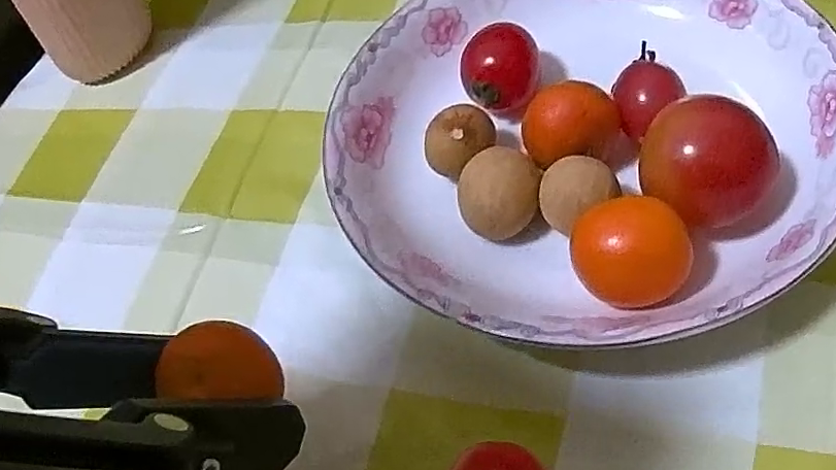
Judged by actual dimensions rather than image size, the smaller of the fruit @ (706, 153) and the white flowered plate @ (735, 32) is the fruit.
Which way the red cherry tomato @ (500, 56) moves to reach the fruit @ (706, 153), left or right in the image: right.
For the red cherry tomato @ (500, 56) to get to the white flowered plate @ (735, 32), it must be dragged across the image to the right.
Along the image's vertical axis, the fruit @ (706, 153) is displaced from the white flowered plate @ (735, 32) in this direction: down.
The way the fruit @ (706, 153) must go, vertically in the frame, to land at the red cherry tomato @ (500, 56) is up.
